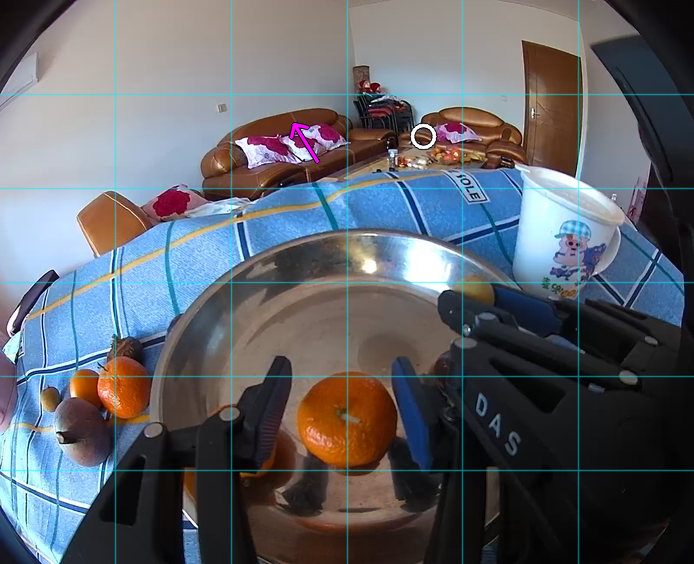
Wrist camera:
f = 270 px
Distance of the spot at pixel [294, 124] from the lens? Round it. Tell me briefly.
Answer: The camera is 2.4 m from the spot at pixel [294, 124].
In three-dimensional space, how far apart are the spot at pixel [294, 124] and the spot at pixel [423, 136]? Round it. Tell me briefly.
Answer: Roughly 1.5 m.
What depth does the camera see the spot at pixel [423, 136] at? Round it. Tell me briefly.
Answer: About 2.6 m.
